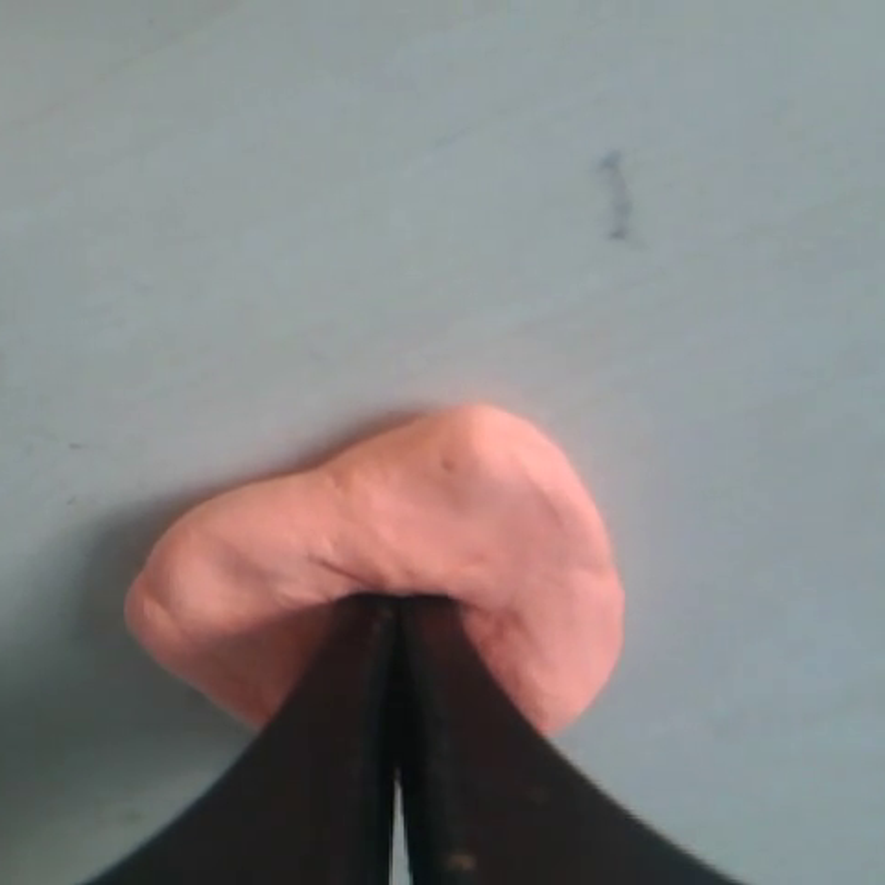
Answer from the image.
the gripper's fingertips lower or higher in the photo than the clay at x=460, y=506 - lower
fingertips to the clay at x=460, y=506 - 0.9 in
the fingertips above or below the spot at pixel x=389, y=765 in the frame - above
